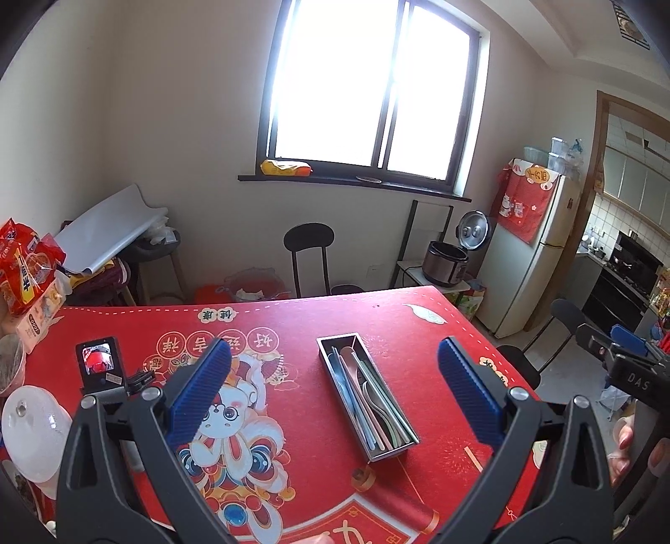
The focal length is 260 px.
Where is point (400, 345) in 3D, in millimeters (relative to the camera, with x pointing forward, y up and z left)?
(614, -193, -166)

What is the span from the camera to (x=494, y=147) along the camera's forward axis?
5.060ft

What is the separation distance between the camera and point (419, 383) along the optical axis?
51.0 centimetres

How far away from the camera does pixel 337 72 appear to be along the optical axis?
3.688ft

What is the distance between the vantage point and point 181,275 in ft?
3.955

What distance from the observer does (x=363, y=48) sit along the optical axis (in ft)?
3.513

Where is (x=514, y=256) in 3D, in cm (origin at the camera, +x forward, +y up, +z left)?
(160.9, 9.3, -135.4)

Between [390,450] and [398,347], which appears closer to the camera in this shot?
[390,450]

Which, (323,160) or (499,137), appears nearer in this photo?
(323,160)

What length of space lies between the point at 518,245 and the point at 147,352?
2140mm

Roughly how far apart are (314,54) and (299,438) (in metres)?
1.585

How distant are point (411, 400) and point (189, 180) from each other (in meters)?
1.269

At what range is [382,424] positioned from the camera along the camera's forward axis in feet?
1.316

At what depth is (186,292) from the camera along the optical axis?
50.61 inches

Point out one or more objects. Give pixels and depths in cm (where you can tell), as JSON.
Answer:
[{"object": "pastel utensils", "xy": [364, 401], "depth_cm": 43.6}, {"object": "glass lid", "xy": [33, 426]}, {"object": "red table", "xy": [418, 317], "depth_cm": 72.3}, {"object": "metal tray", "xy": [391, 451], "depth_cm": 33.0}]

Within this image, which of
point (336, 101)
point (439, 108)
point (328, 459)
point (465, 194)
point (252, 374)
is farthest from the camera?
point (465, 194)

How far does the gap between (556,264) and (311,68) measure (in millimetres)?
2224

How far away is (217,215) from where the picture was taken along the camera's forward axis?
1.198 m
